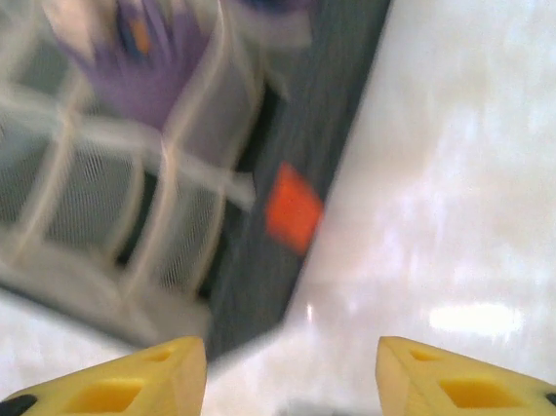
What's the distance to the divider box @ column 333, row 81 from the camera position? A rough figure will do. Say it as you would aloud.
eighteen centimetres
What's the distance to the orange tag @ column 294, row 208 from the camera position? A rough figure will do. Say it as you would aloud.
seventeen centimetres
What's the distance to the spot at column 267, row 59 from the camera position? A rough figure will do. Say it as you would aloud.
twenty centimetres
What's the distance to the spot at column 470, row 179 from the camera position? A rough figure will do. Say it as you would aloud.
twenty-two centimetres
